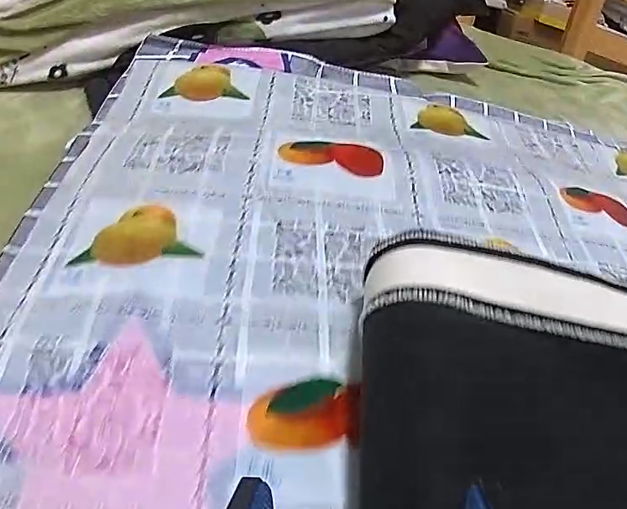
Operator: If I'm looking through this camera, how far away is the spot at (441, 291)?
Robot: ~23.1 cm
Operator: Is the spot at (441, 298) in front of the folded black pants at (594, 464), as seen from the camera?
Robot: nope
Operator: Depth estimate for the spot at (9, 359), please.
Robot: ~23.3 cm
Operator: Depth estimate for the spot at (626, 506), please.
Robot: ~15.4 cm
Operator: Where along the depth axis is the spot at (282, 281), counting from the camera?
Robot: ~30.0 cm
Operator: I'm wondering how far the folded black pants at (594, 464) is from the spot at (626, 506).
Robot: ~2.2 cm
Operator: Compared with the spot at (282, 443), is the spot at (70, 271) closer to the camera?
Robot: nope
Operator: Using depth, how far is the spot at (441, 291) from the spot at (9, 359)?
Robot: ~22.1 cm
